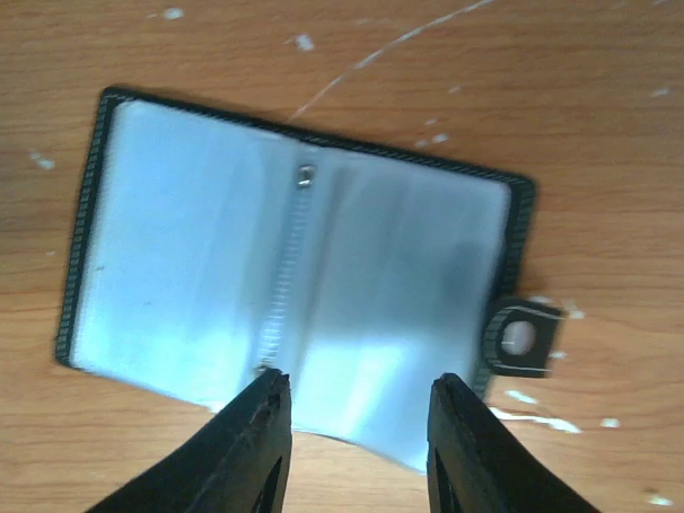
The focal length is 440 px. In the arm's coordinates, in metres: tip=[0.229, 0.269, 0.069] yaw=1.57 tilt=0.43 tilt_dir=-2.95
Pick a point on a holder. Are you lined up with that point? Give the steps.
Holder: at (291, 276)
Spot straight below the gripper: (379, 329)
Offset right in the picture ≈ -0.030 m
Offset up in the picture ≈ 0.018 m
Picture right, in the arm's axes = (cos(yaw), sin(yaw)) = (cos(1.57), sin(1.57)) = (0.001, 1.000)
Picture up, in the arm's axes = (-sin(yaw), cos(yaw)) = (-1.000, 0.001)
Move = offset right × picture right + offset up × picture up = -0.030 × (0.001, 1.000) + 0.018 × (-1.000, 0.001) = (-0.018, -0.030) m
Goal = tip + move = (0.229, 0.269) + (-0.018, -0.030) = (0.211, 0.239) m
Distance to move = √((-0.018)² + (-0.030)²) = 0.035 m
Lined up (within 0.02 m)? 0.035 ≥ 0.02, so no
